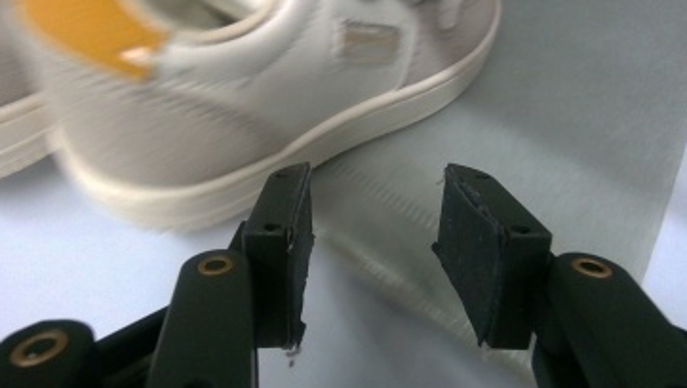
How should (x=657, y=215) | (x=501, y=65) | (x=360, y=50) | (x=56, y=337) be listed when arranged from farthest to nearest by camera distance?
1. (x=501, y=65)
2. (x=657, y=215)
3. (x=360, y=50)
4. (x=56, y=337)

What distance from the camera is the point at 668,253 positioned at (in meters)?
0.128

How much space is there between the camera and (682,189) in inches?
5.49

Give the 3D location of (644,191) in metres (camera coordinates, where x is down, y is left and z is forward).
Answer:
(-0.001, -0.100, 0.138)

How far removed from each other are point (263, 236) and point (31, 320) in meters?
0.093

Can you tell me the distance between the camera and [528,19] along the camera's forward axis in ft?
0.590

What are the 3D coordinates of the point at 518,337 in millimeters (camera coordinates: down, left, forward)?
(26, -32, 77)

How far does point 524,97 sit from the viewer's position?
0.157 metres

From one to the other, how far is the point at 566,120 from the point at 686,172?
42 millimetres

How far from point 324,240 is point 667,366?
0.089 metres

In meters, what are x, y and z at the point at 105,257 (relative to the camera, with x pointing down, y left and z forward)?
(0.020, 0.073, 0.126)

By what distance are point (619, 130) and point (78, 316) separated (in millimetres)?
188

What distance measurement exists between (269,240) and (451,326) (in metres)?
0.069

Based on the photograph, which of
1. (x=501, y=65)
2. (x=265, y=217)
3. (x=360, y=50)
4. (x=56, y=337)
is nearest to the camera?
(x=56, y=337)

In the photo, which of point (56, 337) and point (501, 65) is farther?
point (501, 65)

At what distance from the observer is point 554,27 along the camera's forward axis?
0.178m

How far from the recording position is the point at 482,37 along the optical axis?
0.463 feet

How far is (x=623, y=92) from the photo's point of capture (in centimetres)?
16.0

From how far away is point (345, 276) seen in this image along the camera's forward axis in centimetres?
12.4

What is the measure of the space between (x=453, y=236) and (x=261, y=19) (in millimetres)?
62

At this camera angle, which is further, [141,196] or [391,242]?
[391,242]

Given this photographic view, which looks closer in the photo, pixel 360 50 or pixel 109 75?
pixel 109 75

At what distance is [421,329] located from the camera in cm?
11.7
